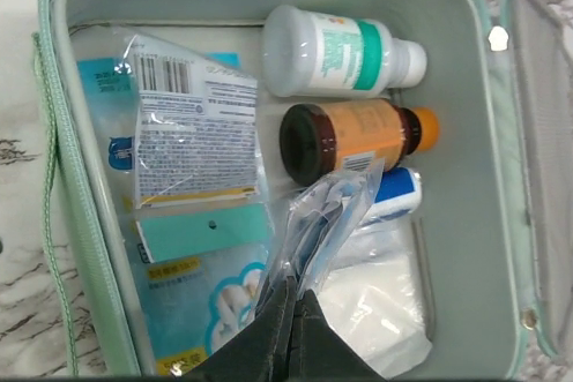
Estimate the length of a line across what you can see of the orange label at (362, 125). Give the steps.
Actual span ~ 3.8 cm
Opposite edges: (360, 100), (366, 166)
Span in pixels = sqrt((366 - 360)**2 + (166 - 100)**2) = 66 px
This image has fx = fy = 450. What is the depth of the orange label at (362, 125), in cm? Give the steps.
Distance from the camera = focal length * actual span / span in pixels = 450 * 3.8 / 66 = 25.9 cm
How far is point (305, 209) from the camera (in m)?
0.148
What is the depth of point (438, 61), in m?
0.278
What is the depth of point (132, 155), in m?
0.194
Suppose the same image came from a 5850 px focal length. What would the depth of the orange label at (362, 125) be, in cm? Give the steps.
Distance from the camera = focal length * actual span / span in pixels = 5850 * 3.8 / 66 = 336.8 cm
